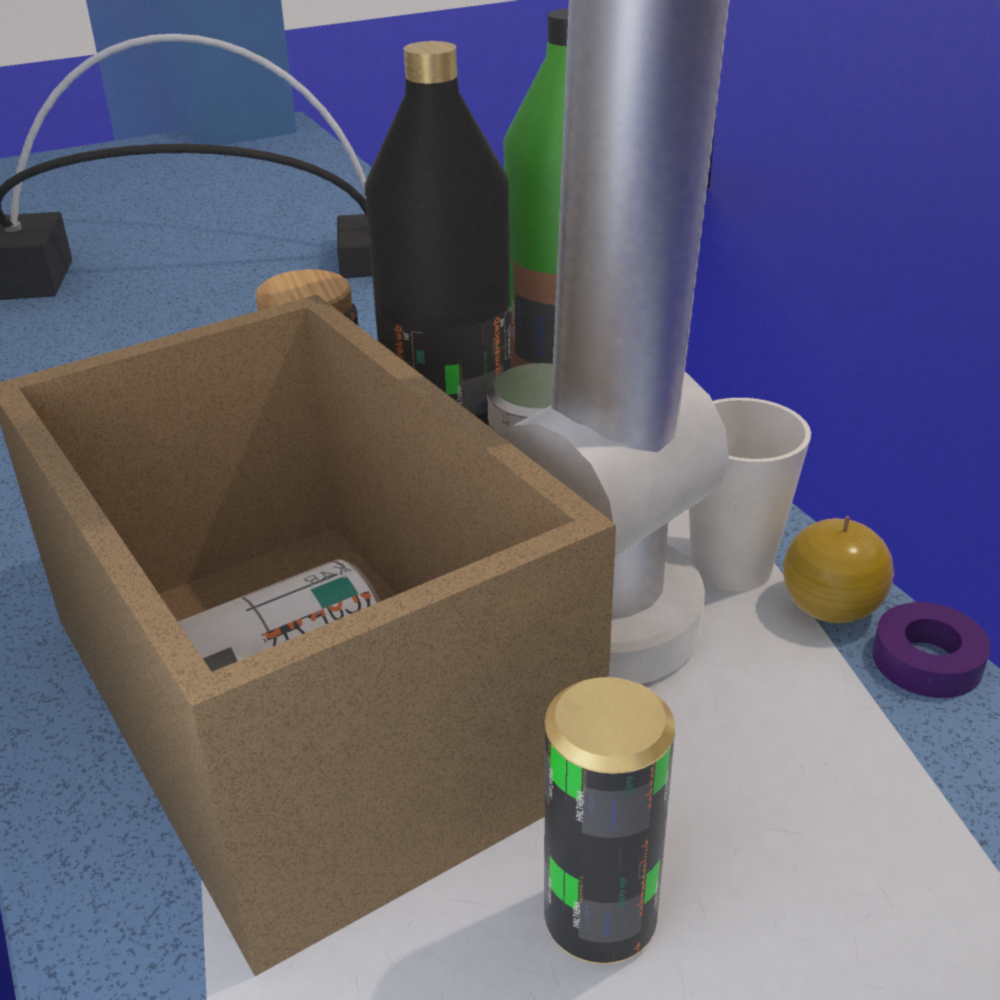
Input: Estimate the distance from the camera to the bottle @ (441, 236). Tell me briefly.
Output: 27.0 inches or so.
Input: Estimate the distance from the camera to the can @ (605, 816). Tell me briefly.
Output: 18.5 inches or so.
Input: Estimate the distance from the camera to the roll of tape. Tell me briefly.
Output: 26.1 inches or so.
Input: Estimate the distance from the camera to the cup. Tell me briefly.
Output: 27.4 inches or so.
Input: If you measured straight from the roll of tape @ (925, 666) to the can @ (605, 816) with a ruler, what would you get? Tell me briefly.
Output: My estimate is 10.9 inches.
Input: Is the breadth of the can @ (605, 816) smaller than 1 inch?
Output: No.
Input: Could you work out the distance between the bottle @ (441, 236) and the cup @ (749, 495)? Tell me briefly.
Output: 9.4 inches
